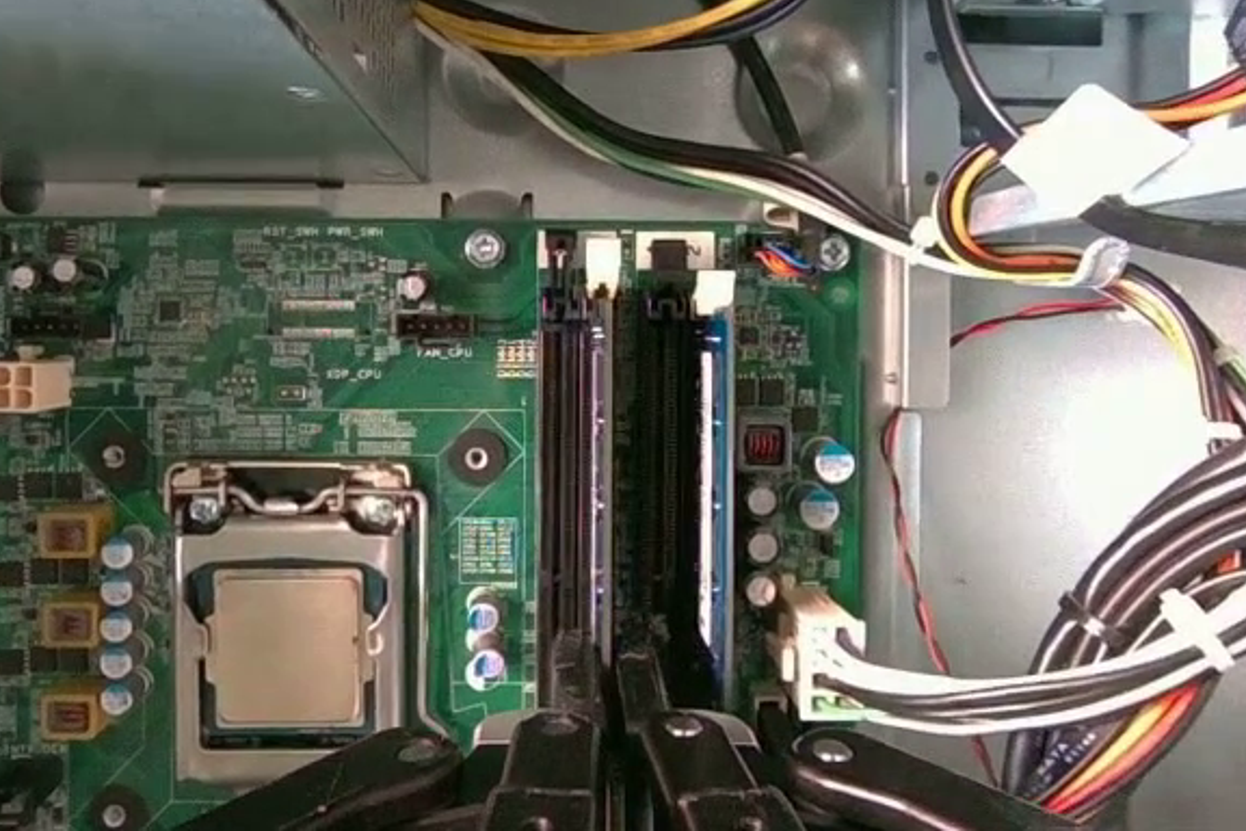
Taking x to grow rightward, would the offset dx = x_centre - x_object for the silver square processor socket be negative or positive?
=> positive
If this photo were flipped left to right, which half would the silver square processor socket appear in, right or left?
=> right
